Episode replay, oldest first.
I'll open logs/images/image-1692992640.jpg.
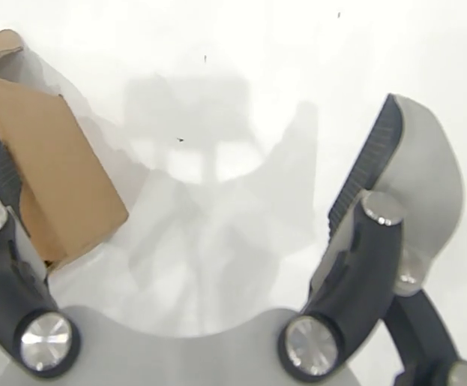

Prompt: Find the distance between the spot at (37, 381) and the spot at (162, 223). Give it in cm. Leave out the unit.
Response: 14.1

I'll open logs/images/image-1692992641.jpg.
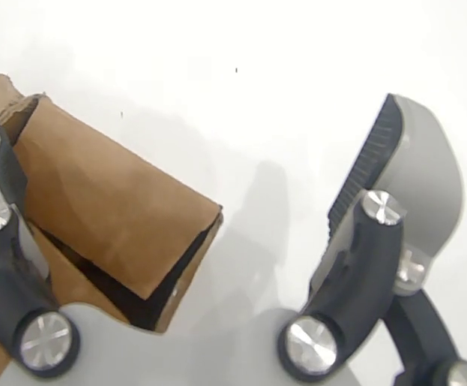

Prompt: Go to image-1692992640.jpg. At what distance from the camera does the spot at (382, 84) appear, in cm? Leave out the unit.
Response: 19.5

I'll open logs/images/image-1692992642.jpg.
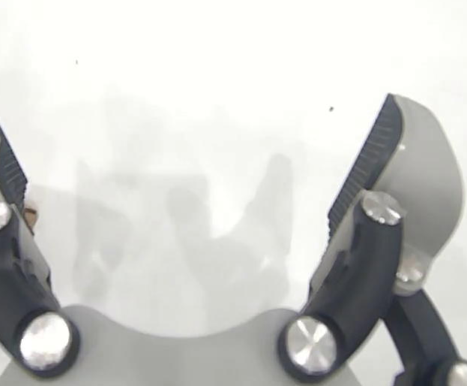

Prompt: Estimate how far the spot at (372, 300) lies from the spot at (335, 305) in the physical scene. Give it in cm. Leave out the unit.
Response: 0.8

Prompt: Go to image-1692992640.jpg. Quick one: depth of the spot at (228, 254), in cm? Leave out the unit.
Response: 20.1

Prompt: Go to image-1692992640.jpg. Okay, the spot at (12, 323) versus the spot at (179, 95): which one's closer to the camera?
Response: spot at (12, 323)

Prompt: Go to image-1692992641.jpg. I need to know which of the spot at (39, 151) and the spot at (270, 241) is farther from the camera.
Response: spot at (270, 241)

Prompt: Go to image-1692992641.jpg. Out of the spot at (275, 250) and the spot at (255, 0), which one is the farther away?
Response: spot at (255, 0)

